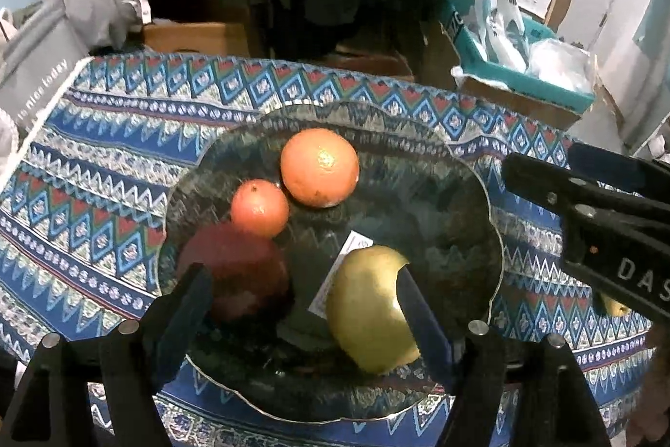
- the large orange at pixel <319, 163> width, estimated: 6 centimeters.
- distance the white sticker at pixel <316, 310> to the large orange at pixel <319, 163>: 11 centimeters.
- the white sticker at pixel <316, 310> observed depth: 21 centimeters.
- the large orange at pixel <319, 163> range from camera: 21 centimeters.
